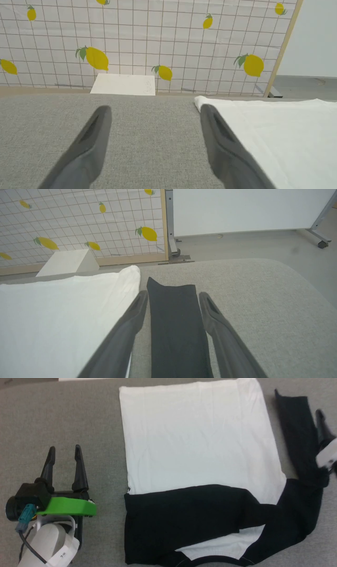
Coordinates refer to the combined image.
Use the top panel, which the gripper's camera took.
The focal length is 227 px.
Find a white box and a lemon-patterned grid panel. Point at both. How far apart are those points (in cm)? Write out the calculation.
White box: pixel (124, 84), depth ≈ 82.5 cm
Lemon-patterned grid panel: pixel (111, 8), depth ≈ 74.8 cm
Offset across the image ≈ 25.2 cm
Depth offset = 82.5 - 74.8 = 7.7 cm
Distance = √(offset across the image² + depth offset²) = √(25.2² + 7.7²) = 26.4 cm
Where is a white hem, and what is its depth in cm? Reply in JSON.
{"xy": [336, 159], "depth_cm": 25.1}
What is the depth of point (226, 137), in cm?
10.1
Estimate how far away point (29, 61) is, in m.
0.853
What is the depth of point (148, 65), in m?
0.863
